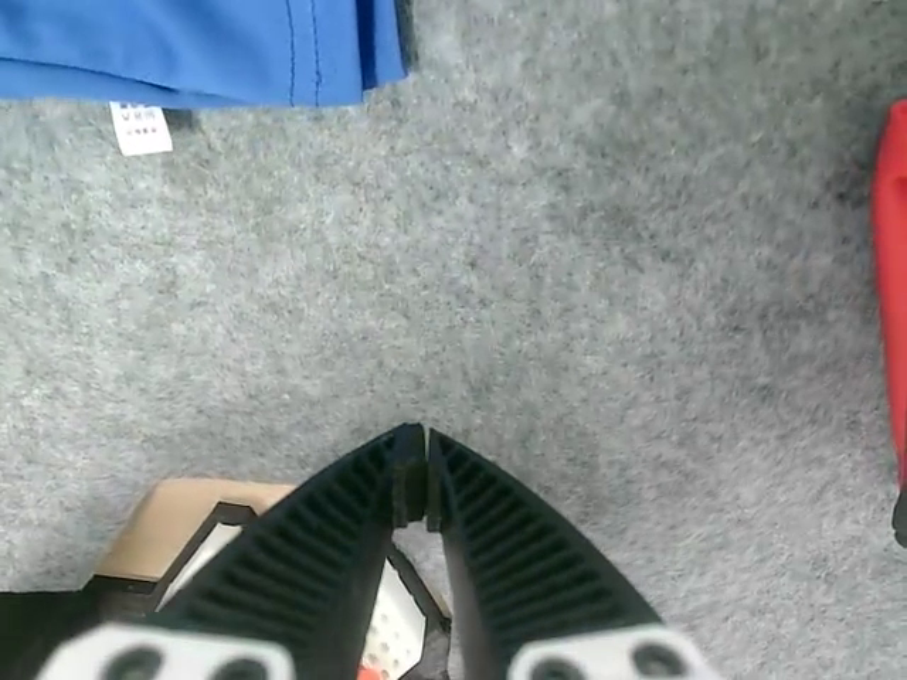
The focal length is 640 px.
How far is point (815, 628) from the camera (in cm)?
25.3
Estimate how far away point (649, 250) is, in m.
0.183
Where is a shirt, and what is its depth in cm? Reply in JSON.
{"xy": [214, 43], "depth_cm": 16.1}
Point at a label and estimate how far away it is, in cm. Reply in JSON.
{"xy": [136, 126], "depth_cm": 18.3}
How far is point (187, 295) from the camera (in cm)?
20.8
